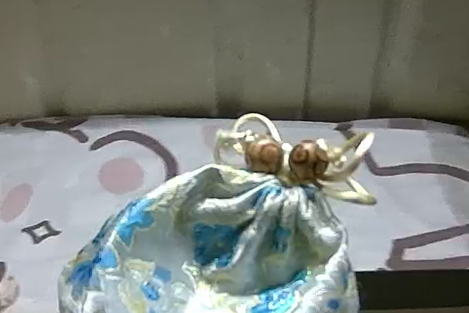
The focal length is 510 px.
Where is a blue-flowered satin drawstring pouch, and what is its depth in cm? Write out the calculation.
Pixel: (208, 306)
Edges: (64, 270), (357, 306)
Size in pixels = sqrt((357 - 64)^2 + (306 - 270)^2) = 295 px
Physical size: about 7.3 cm
Depth = focal length * physical size / size in pixels = 510 * 7.3 / 295 = 12.6 cm
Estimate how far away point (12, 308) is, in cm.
38.3
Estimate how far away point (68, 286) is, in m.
0.122
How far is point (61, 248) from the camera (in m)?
0.426
